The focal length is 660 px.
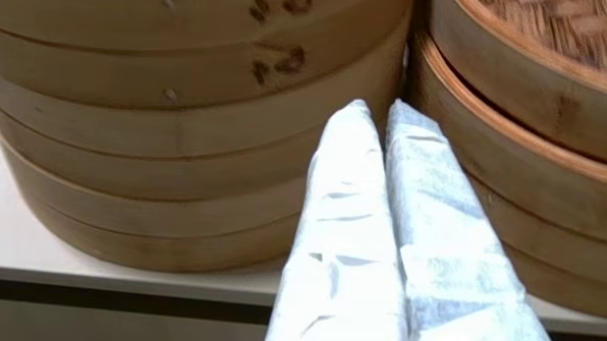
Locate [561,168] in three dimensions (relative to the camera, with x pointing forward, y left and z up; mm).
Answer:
(322, -128, 1)

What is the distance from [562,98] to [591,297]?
0.131 meters

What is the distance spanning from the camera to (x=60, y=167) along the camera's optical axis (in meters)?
0.354

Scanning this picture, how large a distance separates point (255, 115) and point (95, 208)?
113 millimetres

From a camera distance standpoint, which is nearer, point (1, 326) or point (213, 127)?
point (213, 127)

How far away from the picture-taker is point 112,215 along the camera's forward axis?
36.8cm

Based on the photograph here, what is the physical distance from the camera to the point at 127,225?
372mm

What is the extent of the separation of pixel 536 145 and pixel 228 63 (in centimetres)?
15.8

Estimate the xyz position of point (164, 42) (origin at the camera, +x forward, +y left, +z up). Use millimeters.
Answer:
(278, 59, 54)

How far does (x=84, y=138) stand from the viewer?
32.8 centimetres

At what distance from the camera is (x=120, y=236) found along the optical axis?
0.381 metres

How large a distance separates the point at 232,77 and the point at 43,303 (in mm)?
221

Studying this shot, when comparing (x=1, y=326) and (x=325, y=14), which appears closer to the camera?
(x=325, y=14)

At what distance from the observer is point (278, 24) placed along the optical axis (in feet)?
0.937

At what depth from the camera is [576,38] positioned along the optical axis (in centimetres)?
32.7

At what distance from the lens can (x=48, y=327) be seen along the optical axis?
1.458 ft

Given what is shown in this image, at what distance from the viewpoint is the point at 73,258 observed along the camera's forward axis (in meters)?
0.405

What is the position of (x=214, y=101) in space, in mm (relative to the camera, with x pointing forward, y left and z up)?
(307, 41, 32)

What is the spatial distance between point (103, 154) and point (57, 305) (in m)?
0.140

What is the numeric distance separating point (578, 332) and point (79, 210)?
302 mm
